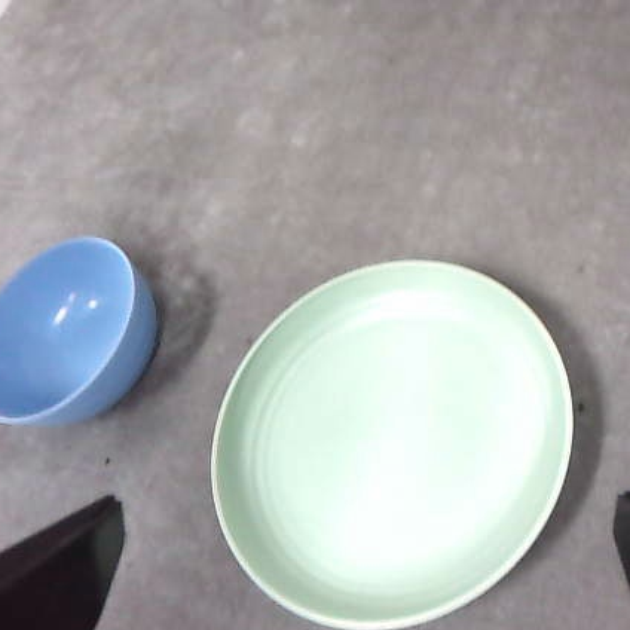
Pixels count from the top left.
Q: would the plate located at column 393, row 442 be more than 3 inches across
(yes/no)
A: yes
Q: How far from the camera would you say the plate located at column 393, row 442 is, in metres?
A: 0.364 metres
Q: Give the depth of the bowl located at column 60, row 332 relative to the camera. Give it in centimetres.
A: 49.4 centimetres
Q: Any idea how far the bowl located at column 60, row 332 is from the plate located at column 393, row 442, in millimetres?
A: 280 millimetres
